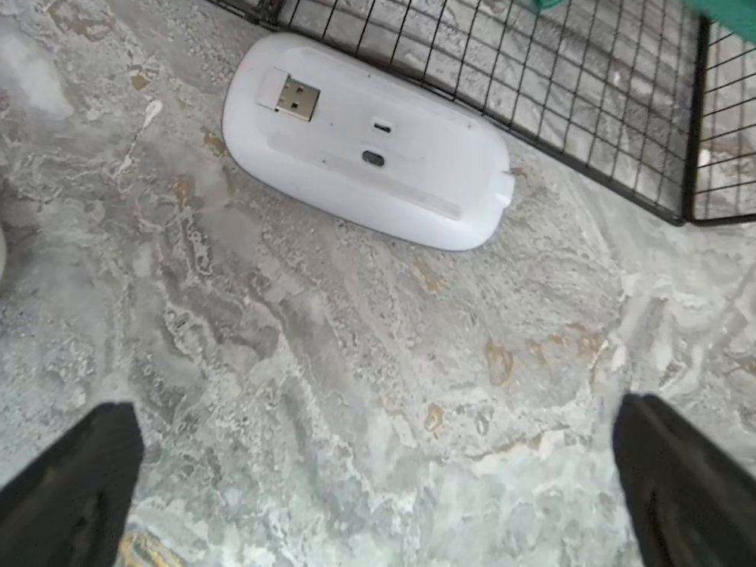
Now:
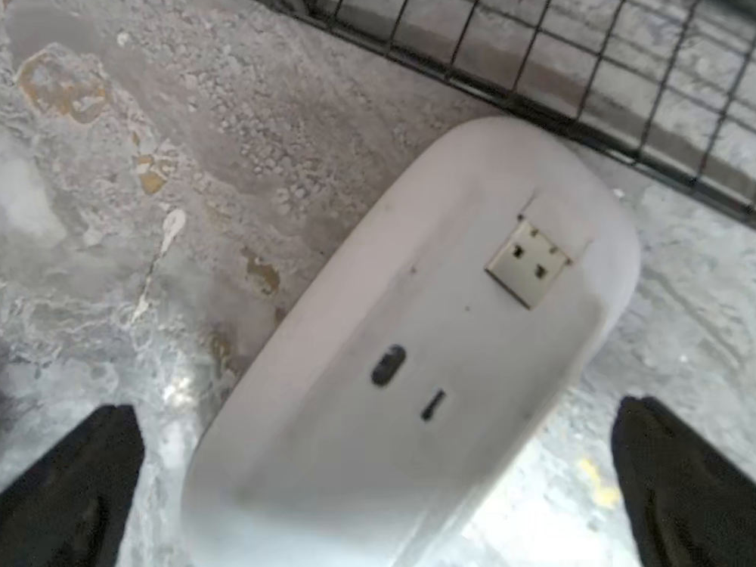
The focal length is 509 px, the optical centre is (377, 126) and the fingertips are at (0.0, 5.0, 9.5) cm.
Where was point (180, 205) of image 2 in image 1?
[158, 97]
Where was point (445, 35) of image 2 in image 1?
[351, 41]
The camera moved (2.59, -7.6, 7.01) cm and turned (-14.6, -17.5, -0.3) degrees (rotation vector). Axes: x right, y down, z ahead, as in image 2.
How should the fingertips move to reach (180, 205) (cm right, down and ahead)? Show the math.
Match in image 1: (158, 97)
Lens distortion: small
Corrected for the turn = (158, 97) rotated by (14.6, 17.5, 0.3) degrees = (321, -32)
Disparity in y = -32 − 205 = -237 px
Pixels from centre = -32 − 126 = -158 px
Depth = (focal length × move down − pixels from centre × move ahead) / disparity = (509 × (-7.6) − (-158) × 7.01) / (-237) = (-3868.4 − (-1107.58)) / (-237) = -2760.82 / (-237) = 11.6 cm
Right of the camera = (x − centre x) × depth / focal length = (180 − 377) × 11.6 / 509 = -4.5 cm
Down from the camera = (y − centre y) × depth / focal length = (205 − 126) × 11.6 / 509 = 1.8 cm
Offset = (right, down, depth) − fingertips = (-4.5, 1.8, 11.6) − (0.0, 5.0, 9.5) = (-4.5, -3.2, 2.1) cm
Is that point where the fingertips would close? no
